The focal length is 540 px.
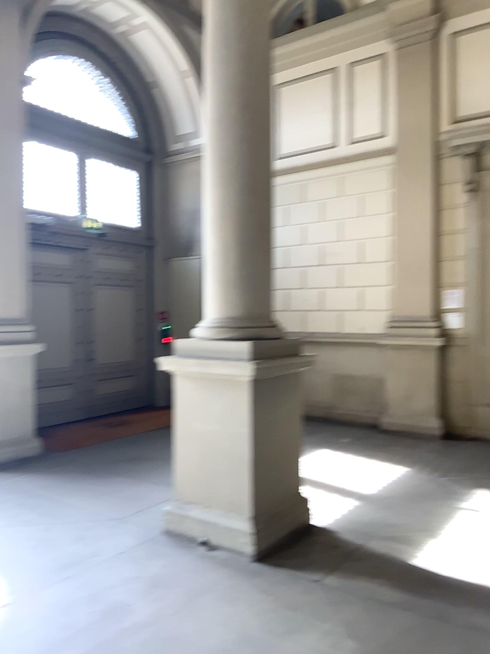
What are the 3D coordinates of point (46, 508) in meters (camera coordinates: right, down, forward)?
(-1.63, 1.55, 4.48)

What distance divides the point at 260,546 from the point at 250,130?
290 centimetres

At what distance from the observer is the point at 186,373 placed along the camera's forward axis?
3996 millimetres

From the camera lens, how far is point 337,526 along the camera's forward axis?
4125 mm

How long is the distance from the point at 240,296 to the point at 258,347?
0.41 m

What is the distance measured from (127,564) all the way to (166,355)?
1443 millimetres

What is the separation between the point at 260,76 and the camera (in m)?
3.94

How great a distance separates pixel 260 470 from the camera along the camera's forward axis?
3.83 meters

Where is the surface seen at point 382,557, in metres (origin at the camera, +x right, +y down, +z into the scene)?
(0.93, 1.58, 3.64)

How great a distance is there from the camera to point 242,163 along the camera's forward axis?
3.91m

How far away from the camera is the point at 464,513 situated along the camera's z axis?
14.3 ft

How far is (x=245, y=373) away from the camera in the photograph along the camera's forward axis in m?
3.72

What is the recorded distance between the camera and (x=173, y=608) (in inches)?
118

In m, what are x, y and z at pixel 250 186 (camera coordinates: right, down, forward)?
(0.04, -0.96, 3.92)

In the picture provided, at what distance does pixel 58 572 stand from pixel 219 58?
368cm

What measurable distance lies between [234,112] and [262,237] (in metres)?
0.92

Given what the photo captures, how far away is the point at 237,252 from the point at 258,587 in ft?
7.17

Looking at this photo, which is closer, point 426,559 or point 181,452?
point 426,559

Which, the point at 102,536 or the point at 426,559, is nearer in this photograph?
the point at 426,559

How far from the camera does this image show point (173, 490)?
13.6ft
